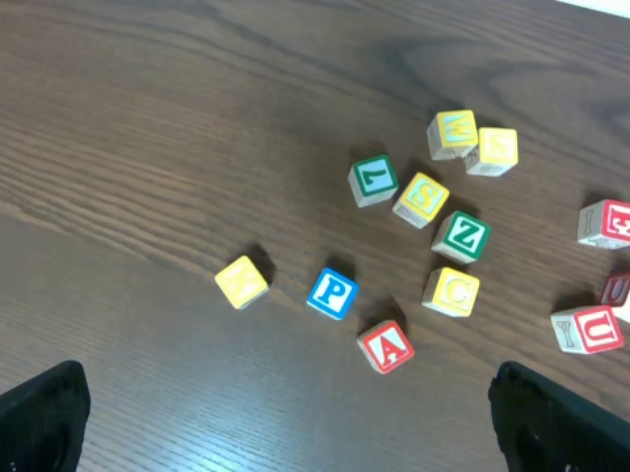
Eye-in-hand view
From the yellow block at x=456, y=122, how far is the yellow cube at x=239, y=281?
=> 0.217 m
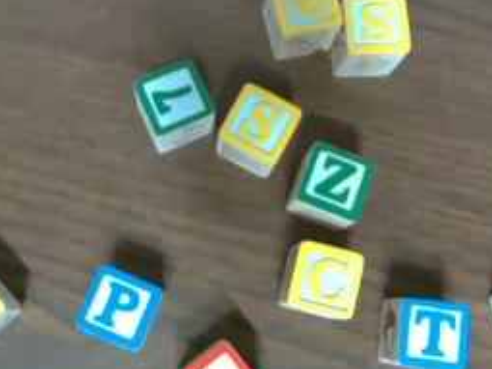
From the green cube at x=170, y=93, how far is the yellow cube at x=261, y=122?
=> 0.044 m
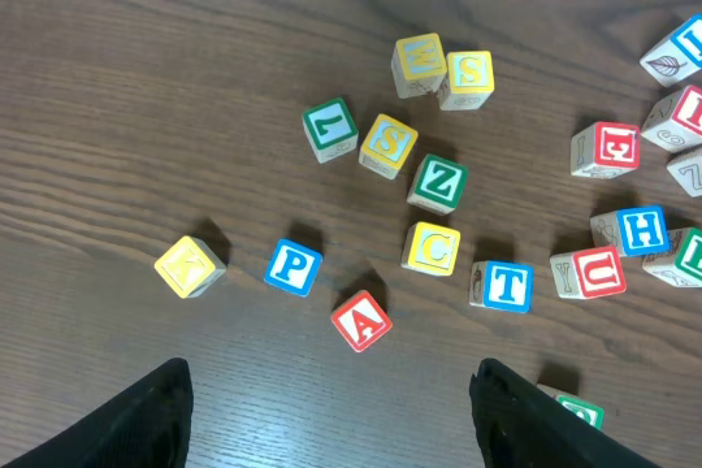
From the yellow block at x=185, y=265, how far is the yellow cube at x=393, y=137?
=> 0.162 m
